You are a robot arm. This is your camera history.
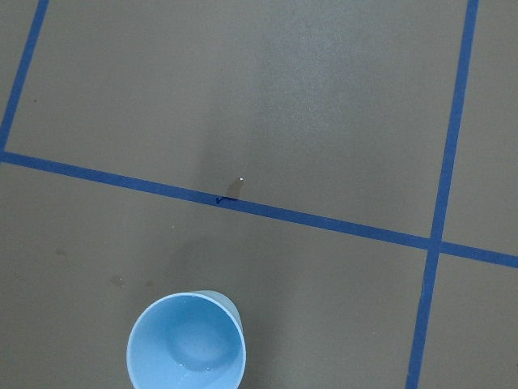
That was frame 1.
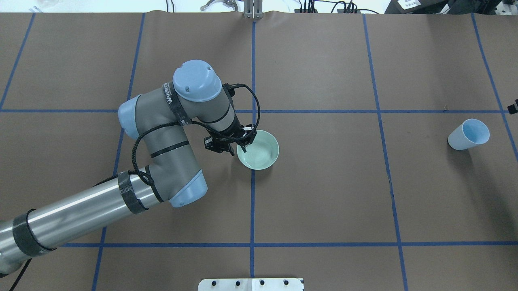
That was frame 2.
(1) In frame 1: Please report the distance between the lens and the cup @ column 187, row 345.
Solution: About 308 millimetres from the camera.
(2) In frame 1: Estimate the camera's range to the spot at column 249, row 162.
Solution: Around 331 millimetres.
